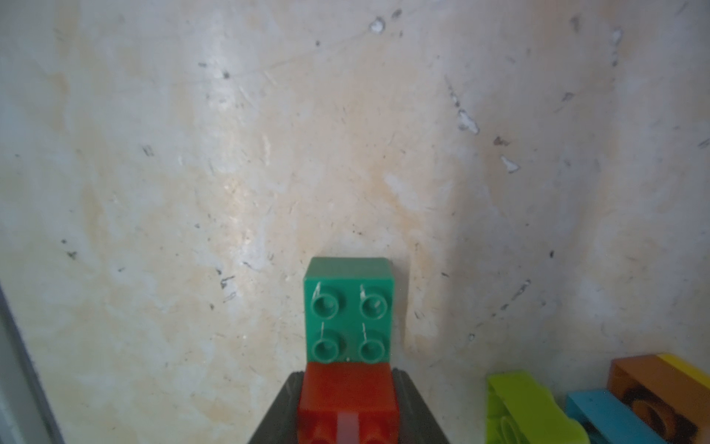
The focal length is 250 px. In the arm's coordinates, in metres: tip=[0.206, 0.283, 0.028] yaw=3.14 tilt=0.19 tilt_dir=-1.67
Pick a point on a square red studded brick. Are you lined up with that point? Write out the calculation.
Square red studded brick: pixel (347, 400)
Spot straight below the gripper: (352, 378)
Gap right in the image: about -0.002 m
Gap up in the image: about 0.008 m, ignoring height (the point only appears below the landing spot because of the viewpoint)
Image right, in the arm's axes = (cos(yaw), sin(yaw)) = (cos(3.14), sin(3.14)) = (-1.000, 0.002)
Image up, in the arm's axes = (-sin(yaw), cos(yaw)) = (-0.002, -1.000)
Move = gap right * image right + gap up * image up = -0.002 * (-1.000, 0.002) + 0.008 * (-0.002, -1.000) = (0.002, -0.008) m
Target = tip + move = (0.206, 0.283) + (0.002, -0.008) = (0.208, 0.275) m
Distance to move = sqrt(0.002^2 + (-0.008)^2) = 0.008 m
Lined up (within 0.02 m)? 0.008 < 0.02, so yes
